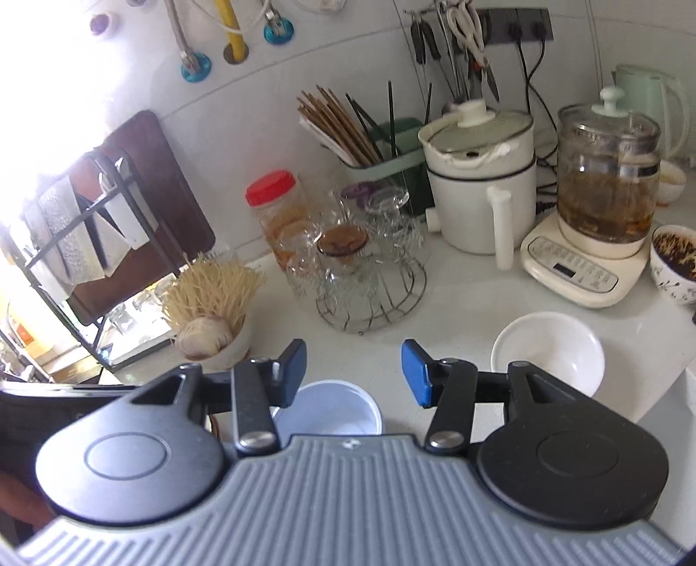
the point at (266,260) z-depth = 66 cm.
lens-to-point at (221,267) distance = 46 cm.
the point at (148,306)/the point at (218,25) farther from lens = The point at (148,306).
